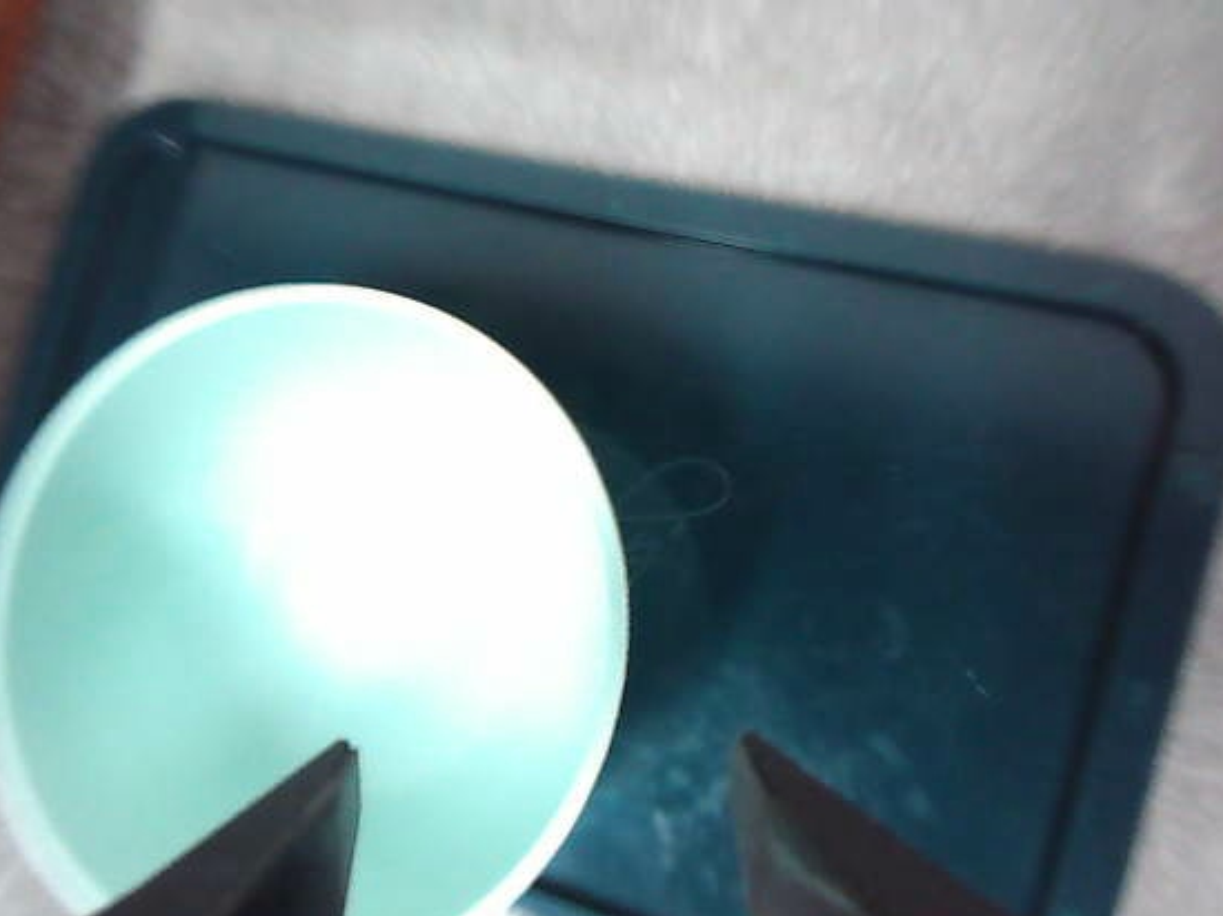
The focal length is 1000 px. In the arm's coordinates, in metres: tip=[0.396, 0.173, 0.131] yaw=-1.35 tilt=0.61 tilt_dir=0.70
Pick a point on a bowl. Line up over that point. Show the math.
Bowl: at (303, 625)
Going straight down, the gripper lands at: (613, 757)
Gap right in the picture ≈ -0.082 m
Gap up in the picture ≈ 0.023 m
Picture right, in the arm's axes = (cos(yaw), sin(yaw)) = (cos(-1.35), sin(-1.35)) = (0.219, -0.976)
Picture up, in the arm's axes = (-sin(yaw), cos(yaw)) = (0.976, 0.219)
Move = gap right × picture right + gap up × picture up = -0.082 × (0.219, -0.976) + 0.023 × (0.976, 0.219) = (0.004, 0.085) m
Goal = tip + move = (0.396, 0.173) + (0.004, 0.085) = (0.400, 0.258) m
Length of the move = √(0.004² + 0.085²) = 0.085 m
Lined up to begin with (within 0.02 m)? 0.085 ≥ 0.02, so no
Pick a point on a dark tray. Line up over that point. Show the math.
Dark tray: at (879, 625)
Going straight down, the gripper lands at: (613, 757)
Gap right in the picture ≈ 0.040 m
Gap up in the picture ≈ 0.025 m
Picture right, in the arm's axes = (cos(yaw), sin(yaw)) = (cos(-1.35), sin(-1.35)) = (0.219, -0.976)
Picture up, in the arm's axes = (-sin(yaw), cos(yaw)) = (0.976, 0.219)
Move = gap right × picture right + gap up × picture up = 0.040 × (0.219, -0.976) + 0.025 × (0.976, 0.219) = (0.033, -0.034) m
Goal = tip + move = (0.396, 0.173) + (0.033, -0.034) = (0.429, 0.139) m
Length of the move = √(0.033² + (-0.034)²) = 0.047 m
Lined up to begin with (within 0.02 m)? 0.047 ≥ 0.02, so no
